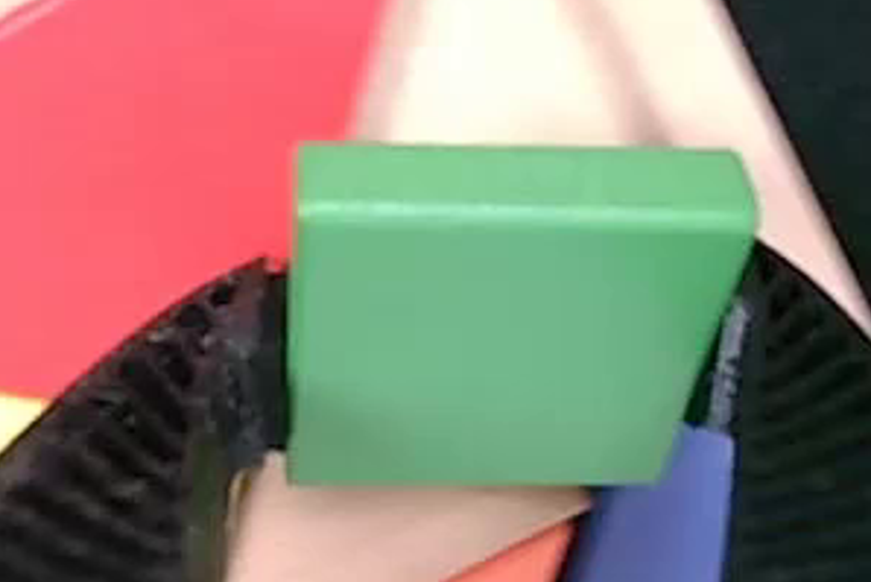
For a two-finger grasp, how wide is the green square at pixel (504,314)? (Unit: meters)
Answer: 0.039
